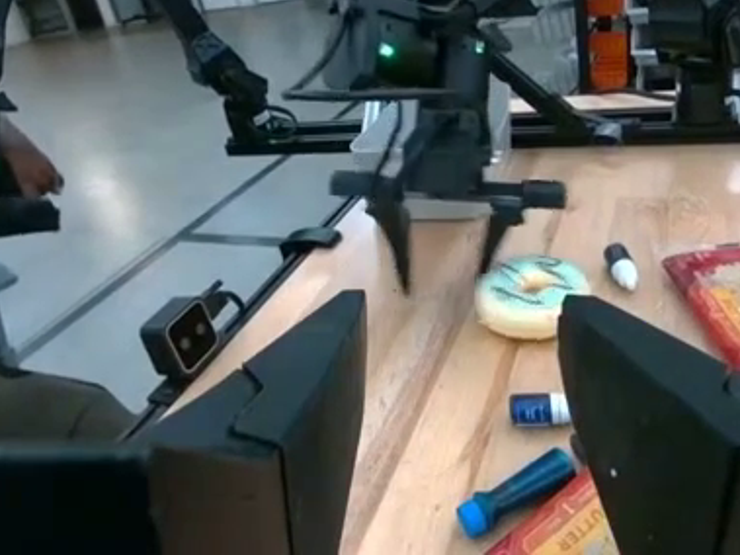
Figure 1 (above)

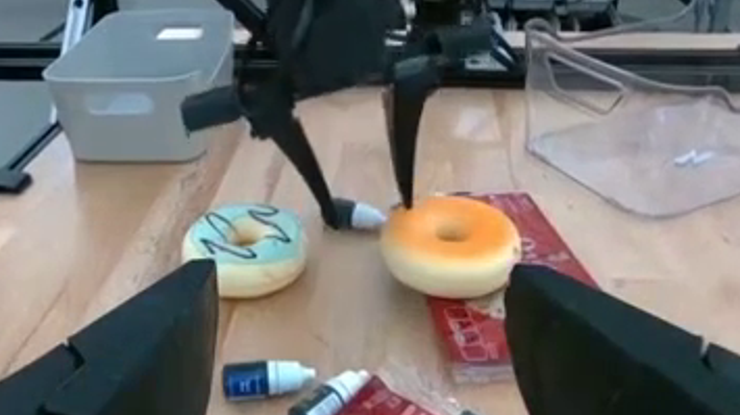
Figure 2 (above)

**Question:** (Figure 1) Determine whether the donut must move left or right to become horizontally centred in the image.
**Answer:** left

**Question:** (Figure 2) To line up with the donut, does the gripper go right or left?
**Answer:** left

